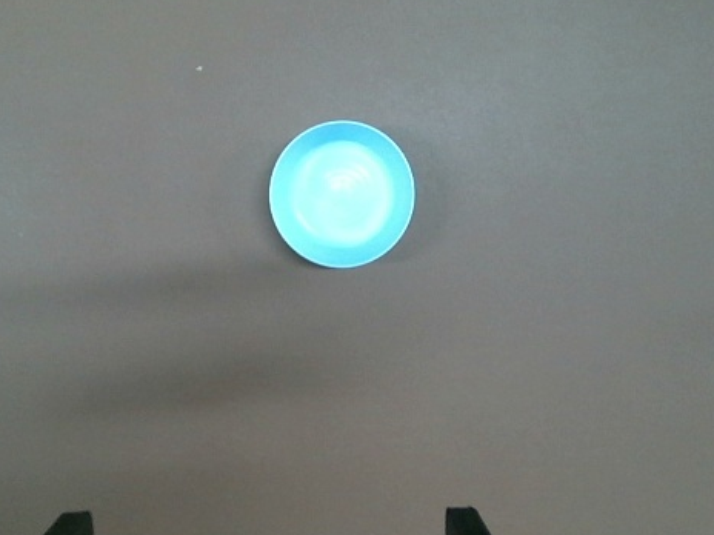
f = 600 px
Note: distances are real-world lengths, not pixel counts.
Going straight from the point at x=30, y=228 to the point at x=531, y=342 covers 47.8 centimetres.
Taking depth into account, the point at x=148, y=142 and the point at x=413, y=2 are 26.0 centimetres apart.
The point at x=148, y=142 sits 52.8 centimetres from the camera.
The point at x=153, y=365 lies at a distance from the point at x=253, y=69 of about 28.7 centimetres.
